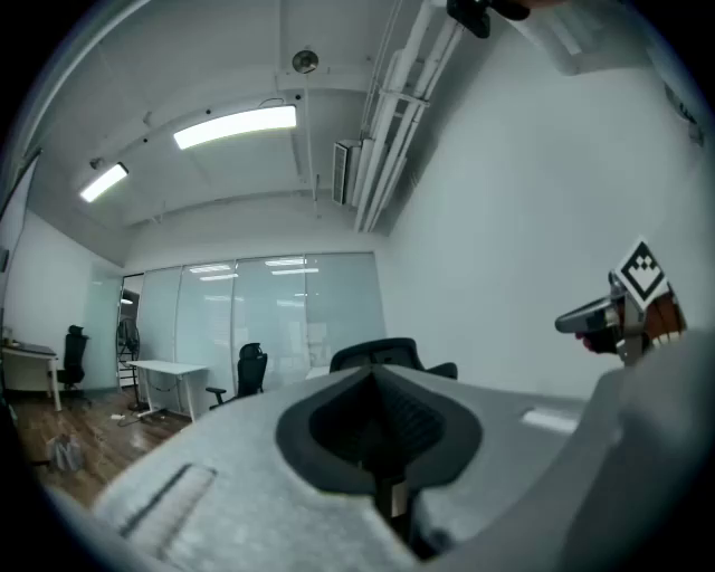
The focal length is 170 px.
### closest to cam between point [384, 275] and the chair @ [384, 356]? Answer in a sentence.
Depth-wise, of point [384, 275] and the chair @ [384, 356], the nearer is the chair @ [384, 356].

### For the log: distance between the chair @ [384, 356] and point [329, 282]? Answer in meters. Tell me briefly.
From the chair @ [384, 356] to point [329, 282] it is 1.95 m.

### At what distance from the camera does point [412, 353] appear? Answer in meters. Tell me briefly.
Point [412, 353] appears at a camera distance of 0.51 m.

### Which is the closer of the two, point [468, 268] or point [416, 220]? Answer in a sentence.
In this photo, of point [468, 268] and point [416, 220], the one closer to the camera is point [468, 268].

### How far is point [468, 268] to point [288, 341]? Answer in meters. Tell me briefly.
From point [468, 268] to point [288, 341] it is 2.13 m.

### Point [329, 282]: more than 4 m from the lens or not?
No

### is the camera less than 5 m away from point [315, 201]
Yes

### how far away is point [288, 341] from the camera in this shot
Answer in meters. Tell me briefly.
Along the camera's viewing axis, point [288, 341] is 2.01 m out.

